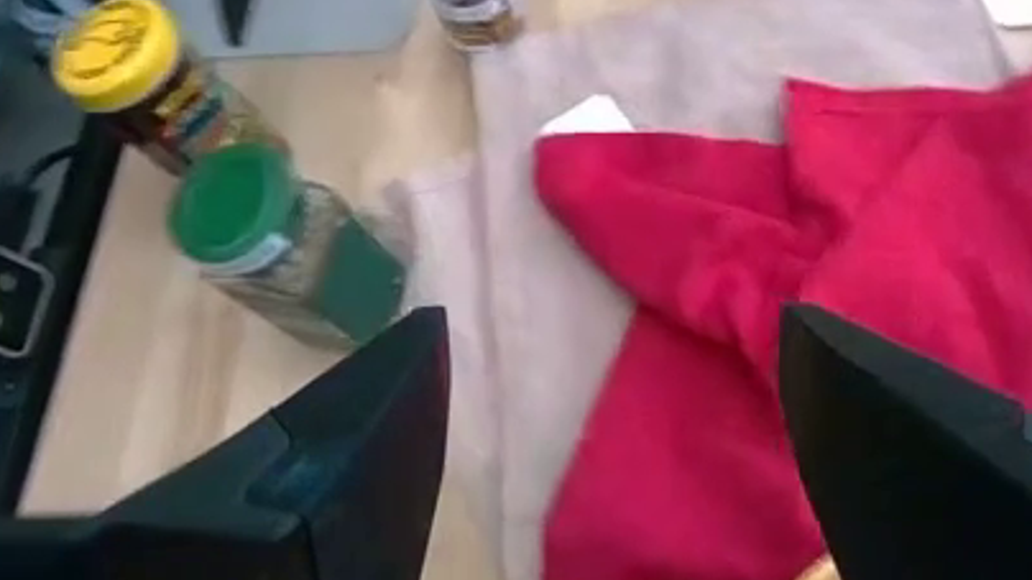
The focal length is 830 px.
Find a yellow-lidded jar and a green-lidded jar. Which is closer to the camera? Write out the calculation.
Yellow-lidded jar: at (129, 72), depth: about 31.2 cm
Green-lidded jar: at (274, 238), depth: about 26.9 cm
Depths: 26.9 < 31.2
Closer: green-lidded jar
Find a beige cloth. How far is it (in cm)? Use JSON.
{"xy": [867, 21], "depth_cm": 37.2}
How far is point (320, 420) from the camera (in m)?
0.07
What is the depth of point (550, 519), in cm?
27.9
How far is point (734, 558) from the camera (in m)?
0.25
